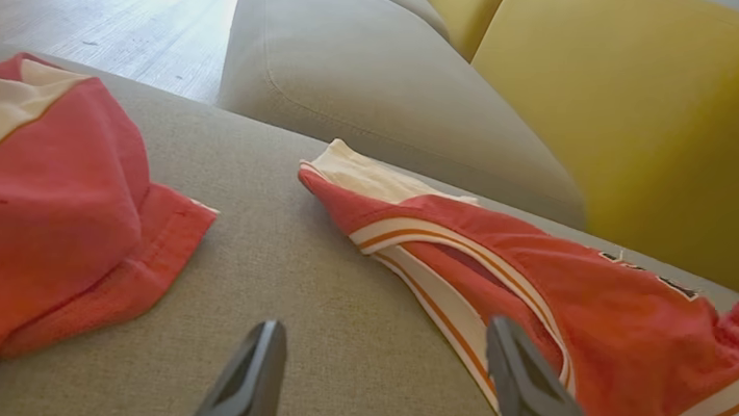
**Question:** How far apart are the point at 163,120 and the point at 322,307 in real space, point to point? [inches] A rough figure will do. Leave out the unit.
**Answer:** 8

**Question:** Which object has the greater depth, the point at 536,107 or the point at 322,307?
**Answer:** point at 536,107

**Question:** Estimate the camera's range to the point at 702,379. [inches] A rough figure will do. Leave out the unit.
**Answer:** 10

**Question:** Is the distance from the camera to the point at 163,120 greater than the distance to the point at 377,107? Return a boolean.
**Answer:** false

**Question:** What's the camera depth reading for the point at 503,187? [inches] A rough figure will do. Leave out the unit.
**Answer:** 29

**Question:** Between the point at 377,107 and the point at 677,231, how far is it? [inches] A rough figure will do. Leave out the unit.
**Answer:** 19

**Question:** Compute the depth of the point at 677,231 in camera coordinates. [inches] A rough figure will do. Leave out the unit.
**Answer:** 29

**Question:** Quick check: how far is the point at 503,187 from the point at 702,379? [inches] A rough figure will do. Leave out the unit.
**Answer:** 20

